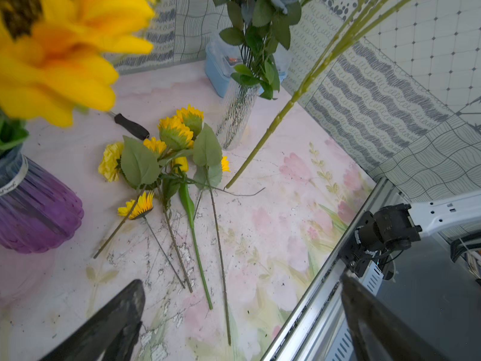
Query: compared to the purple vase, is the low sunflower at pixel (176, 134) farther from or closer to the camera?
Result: farther
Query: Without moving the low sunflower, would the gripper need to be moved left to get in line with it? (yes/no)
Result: yes
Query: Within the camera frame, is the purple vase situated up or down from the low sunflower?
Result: down
